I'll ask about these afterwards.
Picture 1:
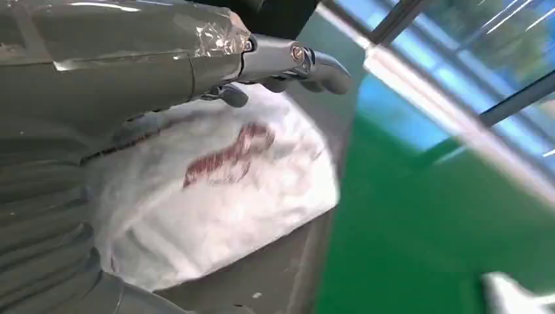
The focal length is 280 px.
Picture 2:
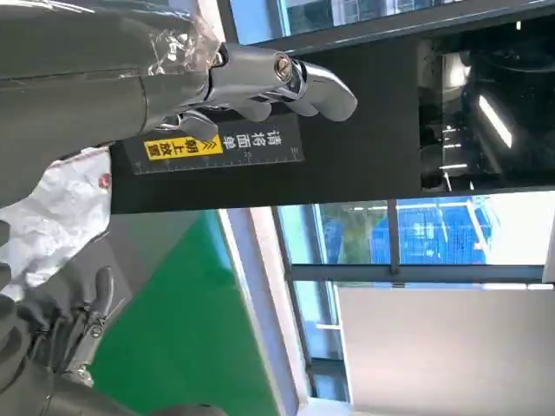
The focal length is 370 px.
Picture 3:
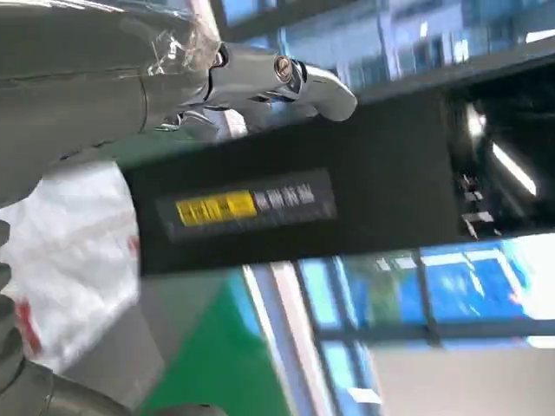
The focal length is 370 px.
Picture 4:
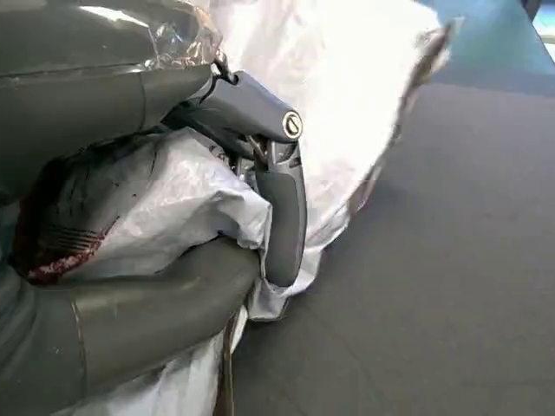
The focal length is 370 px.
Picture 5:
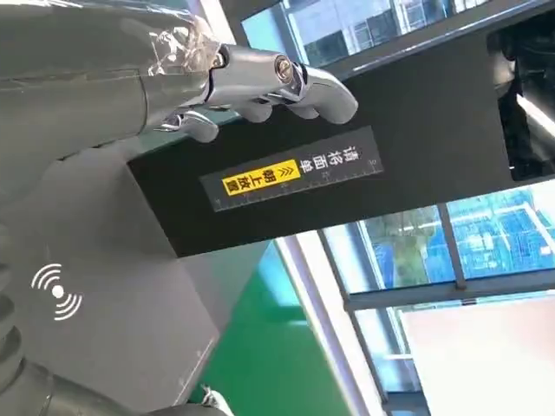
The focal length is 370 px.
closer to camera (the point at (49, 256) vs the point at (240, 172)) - the point at (49, 256)
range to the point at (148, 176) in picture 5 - 458 millimetres
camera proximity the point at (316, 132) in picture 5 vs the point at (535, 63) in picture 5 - the point at (535, 63) in picture 5
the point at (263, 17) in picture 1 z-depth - 314 millimetres
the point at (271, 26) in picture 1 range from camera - 318 millimetres
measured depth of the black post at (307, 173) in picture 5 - 397 millimetres
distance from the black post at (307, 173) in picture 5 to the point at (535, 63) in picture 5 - 214 millimetres
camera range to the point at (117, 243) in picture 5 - 419 millimetres
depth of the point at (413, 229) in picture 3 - 349 millimetres
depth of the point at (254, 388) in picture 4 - 118 millimetres
